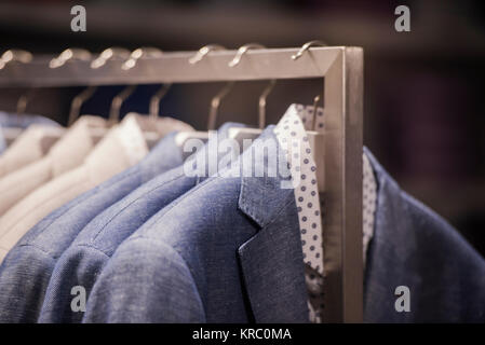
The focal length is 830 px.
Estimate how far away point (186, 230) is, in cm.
101.3
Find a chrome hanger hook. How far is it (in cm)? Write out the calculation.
Pixel: (216, 105)
Opposite edges: (207, 128), (229, 82)
Size in pixels = √((229 − 207)² + (128 − 82)²) = 51 px
Physical size ≈ 8.4 cm
Distance = focal length × physical size ÷ size in pixels = 830 × 8.4 ÷ 51 = 136.7 cm
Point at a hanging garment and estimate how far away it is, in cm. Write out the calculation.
Pixel: (213, 253)
Opposite edges: (83, 320), (297, 212)
Size in pixels = √((297 − 83)² + (320 − 212)²) = 240 px
Physical size ≈ 30.6 cm
Distance = focal length × physical size ÷ size in pixels = 830 × 30.6 ÷ 240 = 105.8 cm
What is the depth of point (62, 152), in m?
1.378
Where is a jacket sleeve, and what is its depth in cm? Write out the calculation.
Pixel: (145, 287)
Opposite edges: (93, 288), (196, 286)
Size in pixels = √((196 − 93)² + (288 − 286)²) = 103 px
Physical size ≈ 12.0 cm
Distance = focal length × physical size ÷ size in pixels = 830 × 12.0 ÷ 103 = 96.7 cm
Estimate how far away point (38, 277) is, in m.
1.093
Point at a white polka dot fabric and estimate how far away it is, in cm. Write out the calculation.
Pixel: (311, 197)
Opposite edges: (300, 105), (322, 320)
Size in pixels = √((322 − 300)² + (320 − 105)²) = 216 px
Physical size ≈ 30.3 cm
Distance = focal length × physical size ÷ size in pixels = 830 × 30.3 ÷ 216 = 116.4 cm
